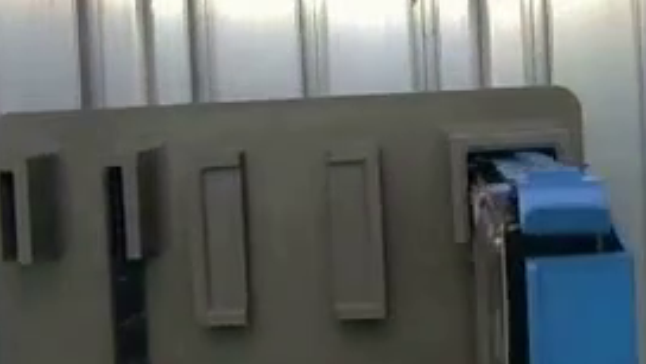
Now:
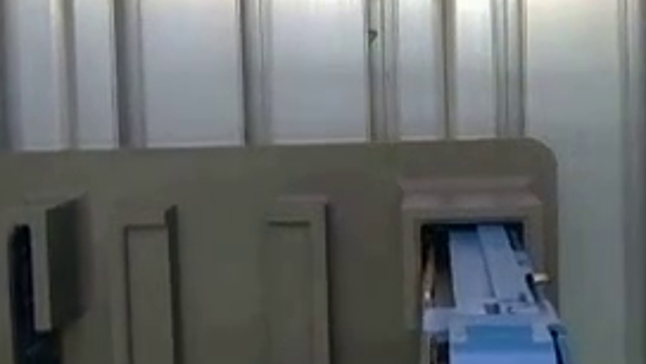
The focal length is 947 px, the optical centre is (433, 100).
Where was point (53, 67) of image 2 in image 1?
[133, 34]
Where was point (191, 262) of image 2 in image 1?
[259, 202]
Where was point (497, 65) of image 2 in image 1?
[525, 24]
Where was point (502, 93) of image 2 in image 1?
[530, 49]
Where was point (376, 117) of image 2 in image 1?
[419, 72]
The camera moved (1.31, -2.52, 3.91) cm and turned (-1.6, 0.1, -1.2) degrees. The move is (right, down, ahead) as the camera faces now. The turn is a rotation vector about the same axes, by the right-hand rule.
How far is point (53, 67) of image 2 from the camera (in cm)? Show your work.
Same point in image 1: (133, 34)
Lens distortion: small
Corrected for the turn = (133, 34) rotated by (1.6, -0.1, 1.2) degrees = (132, 1)
Disparity in x = 132 - 53 = 79 px
Pixels from centre = 132 - 433 = -301 px
Depth = (focal length · move right - pixels from centre · move ahead) / disparity = (947 · 1.31 - (-301) · 3.91) / 79 = (1240.57 - (-1176.91)) / 79 = 2417.48 / 79 = 30.6 cm
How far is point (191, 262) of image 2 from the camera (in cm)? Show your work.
Same point in image 1: (259, 202)
Lens distortion: small
Corrected for the turn = (259, 202) rotated by (1.6, -0.1, 1.2) degrees = (256, 172)
Disparity in y = 172 - 262 = -90 px
Pixels from centre = 172 - 100 = 72 px
Depth = (focal length · move down - pixels from centre · move ahead) / disparity = (947 · (-2.52) - 72 · 3.91) / (-90) = (-2386.44 - 281.52) / (-90) = -2667.96 / (-90) = 29.6 cm
